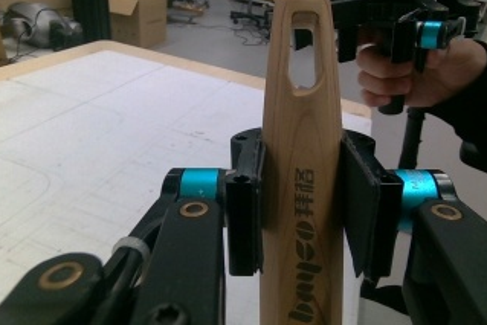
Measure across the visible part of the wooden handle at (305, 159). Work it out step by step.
True size ≈ 1.8 cm
Edges: (265, 159), (337, 160)
Size in the image = √((337 - 265)² + (160 - 159)²) = 72 px
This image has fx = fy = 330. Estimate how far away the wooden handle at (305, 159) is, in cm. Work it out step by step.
Depth = focal length × true size / size in the image = 330 × 1.8 / 72 = 8.2 cm
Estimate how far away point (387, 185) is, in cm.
6.8
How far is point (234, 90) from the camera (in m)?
0.544
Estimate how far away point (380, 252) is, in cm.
7.0
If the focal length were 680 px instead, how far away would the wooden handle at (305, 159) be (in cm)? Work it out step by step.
Depth = focal length × true size / size in the image = 680 × 1.8 / 72 = 17.0 cm
